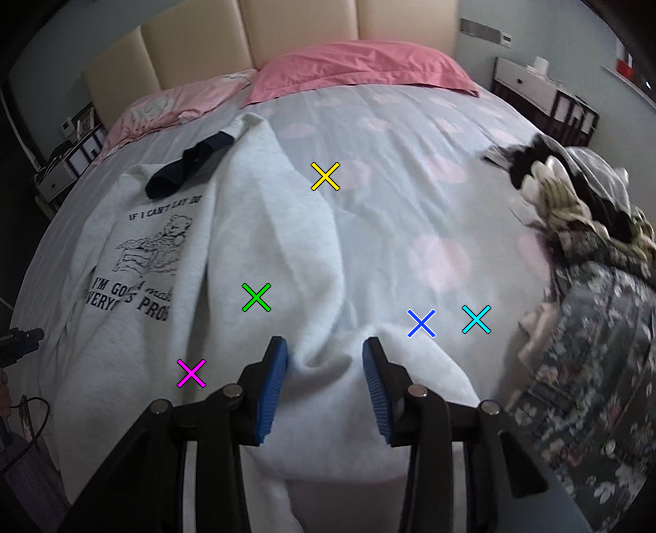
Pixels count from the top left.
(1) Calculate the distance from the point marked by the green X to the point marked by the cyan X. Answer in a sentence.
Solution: As the crow flies, the point marked by the green X to the point marked by the cyan X is 19.8 cm.
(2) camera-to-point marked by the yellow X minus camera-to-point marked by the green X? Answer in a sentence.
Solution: Taking the point marked by the green X as the reference, the point marked by the yellow X is farther away by 14.2 cm.
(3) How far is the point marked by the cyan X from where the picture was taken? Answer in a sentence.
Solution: From the viewpoint of this photo, the point marked by the cyan X is 20.5 cm away.
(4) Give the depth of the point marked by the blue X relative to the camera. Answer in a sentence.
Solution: Seen from the camera, the point marked by the blue X lies at a depth of 21.1 cm.
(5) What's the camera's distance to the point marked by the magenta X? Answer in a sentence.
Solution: The range from the camera to the point marked by the magenta X is 19.0 cm.
